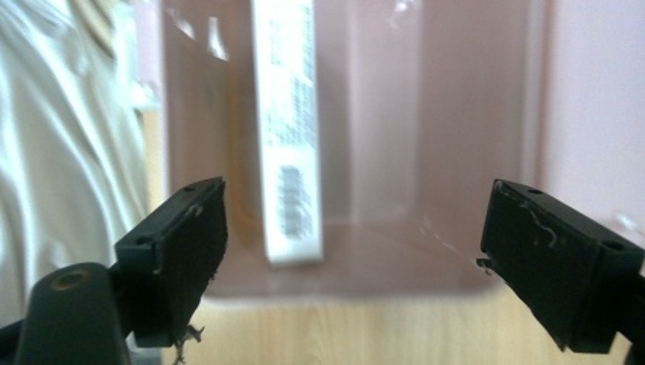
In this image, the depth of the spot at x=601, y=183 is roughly twenty-nine centimetres.
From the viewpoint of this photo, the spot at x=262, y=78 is seventeen centimetres away.
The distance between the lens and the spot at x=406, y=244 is twenty-six centimetres.
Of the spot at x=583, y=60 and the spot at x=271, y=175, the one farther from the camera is the spot at x=583, y=60.
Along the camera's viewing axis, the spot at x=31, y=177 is twenty-four centimetres out.
